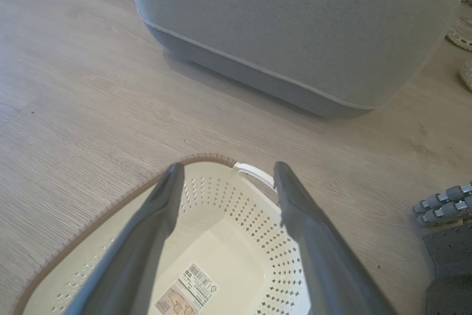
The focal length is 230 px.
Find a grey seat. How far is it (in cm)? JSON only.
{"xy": [324, 43], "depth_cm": 36.9}
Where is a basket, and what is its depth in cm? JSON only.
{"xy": [230, 244], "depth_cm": 38.7}
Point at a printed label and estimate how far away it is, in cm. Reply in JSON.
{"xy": [191, 292], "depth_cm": 34.6}
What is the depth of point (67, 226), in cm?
38.2
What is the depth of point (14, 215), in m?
0.378
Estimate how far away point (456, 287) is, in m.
0.317
